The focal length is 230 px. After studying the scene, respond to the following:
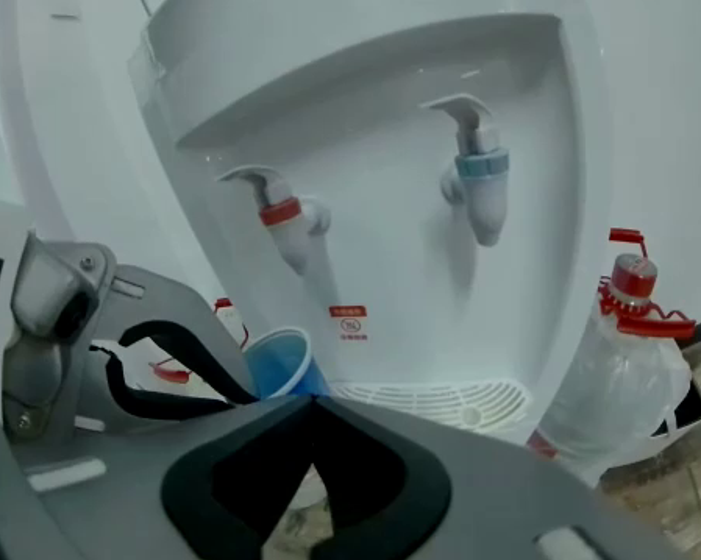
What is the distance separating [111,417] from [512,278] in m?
0.256

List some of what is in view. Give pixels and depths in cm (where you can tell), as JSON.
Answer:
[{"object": "red cap", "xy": [633, 278]}, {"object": "white drip grille", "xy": [436, 395], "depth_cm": 23.0}, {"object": "white water dispenser", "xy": [405, 77]}, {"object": "blue tap", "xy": [481, 183], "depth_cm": 9.8}, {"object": "red tap", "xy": [288, 220], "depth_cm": 12.5}, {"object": "cup", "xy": [281, 361]}]

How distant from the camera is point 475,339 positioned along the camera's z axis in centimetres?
20.2

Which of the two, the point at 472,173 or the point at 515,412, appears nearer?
the point at 472,173

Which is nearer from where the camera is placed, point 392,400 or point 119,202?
point 392,400

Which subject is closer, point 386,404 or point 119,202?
point 386,404

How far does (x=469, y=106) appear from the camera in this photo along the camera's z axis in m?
0.077

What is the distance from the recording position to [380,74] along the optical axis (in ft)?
0.352

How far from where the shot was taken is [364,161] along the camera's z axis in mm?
147

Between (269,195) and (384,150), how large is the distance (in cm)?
7.9

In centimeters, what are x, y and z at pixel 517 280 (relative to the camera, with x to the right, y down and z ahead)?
(12.8, 0.0, 16.6)

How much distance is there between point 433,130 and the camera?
5.07 inches

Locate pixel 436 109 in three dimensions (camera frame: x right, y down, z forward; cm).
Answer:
(5.3, -9.9, 12.0)

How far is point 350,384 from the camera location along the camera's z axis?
0.861 feet

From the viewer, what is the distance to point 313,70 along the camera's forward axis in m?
0.097

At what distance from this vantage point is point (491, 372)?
21.7 centimetres

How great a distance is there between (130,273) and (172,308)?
0.026 meters

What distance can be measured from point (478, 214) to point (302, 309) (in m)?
0.169
